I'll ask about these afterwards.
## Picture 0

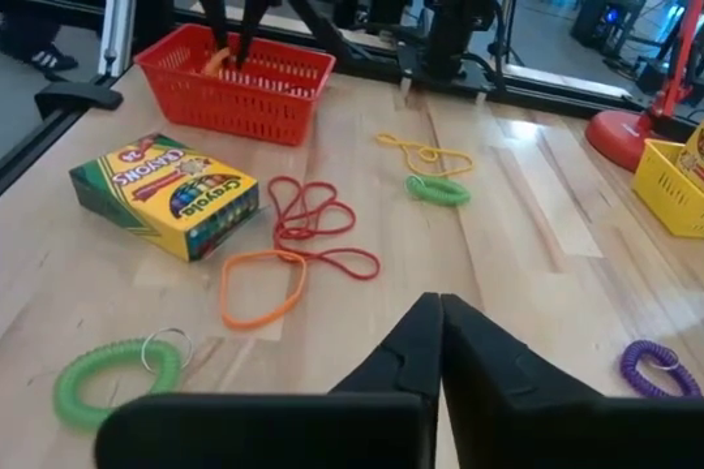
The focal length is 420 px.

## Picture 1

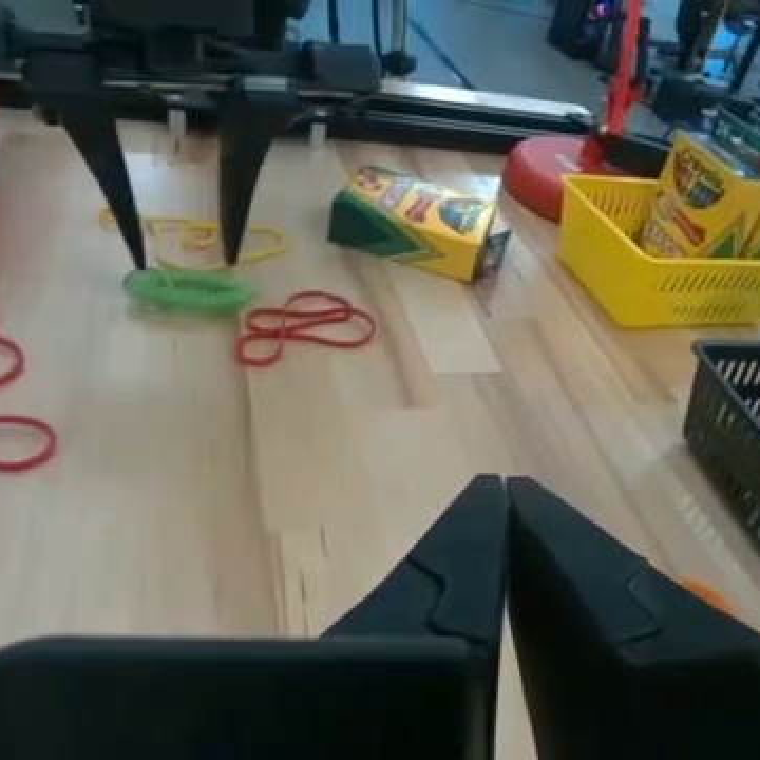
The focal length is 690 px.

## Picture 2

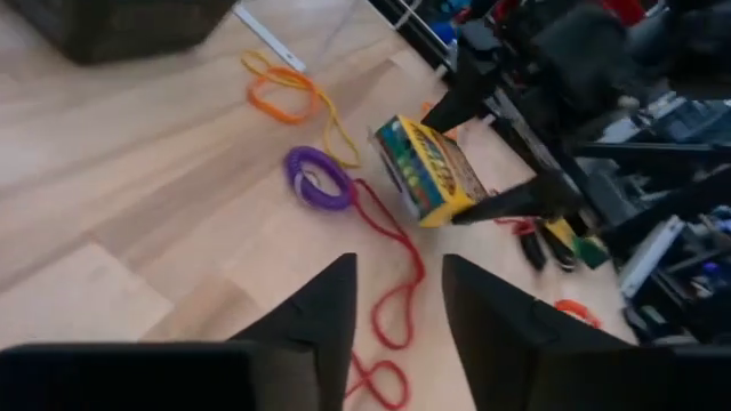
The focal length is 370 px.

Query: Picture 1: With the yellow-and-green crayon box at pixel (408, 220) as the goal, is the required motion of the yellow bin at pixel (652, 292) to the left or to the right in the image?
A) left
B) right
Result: A
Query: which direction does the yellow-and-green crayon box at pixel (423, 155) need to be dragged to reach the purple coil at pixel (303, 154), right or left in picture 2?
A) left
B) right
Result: A
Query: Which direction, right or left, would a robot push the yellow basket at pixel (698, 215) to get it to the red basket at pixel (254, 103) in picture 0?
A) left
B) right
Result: A
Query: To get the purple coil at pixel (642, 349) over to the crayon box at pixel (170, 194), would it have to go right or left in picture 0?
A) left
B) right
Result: A
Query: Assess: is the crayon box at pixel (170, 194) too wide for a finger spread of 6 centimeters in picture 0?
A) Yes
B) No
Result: A
